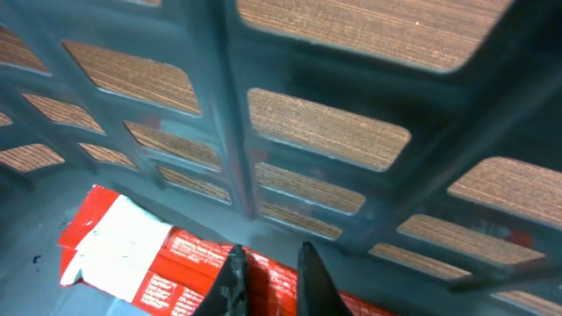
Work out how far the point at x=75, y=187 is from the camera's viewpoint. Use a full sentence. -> From where the picture was taken, the point at x=75, y=187 is about 11 centimetres away.
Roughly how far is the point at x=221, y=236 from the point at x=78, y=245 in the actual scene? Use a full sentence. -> The straight-line distance between the point at x=221, y=236 and the point at x=78, y=245 is 5 centimetres.
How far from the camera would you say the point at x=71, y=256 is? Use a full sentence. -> The distance between the lens and the point at x=71, y=256 is 10 centimetres.
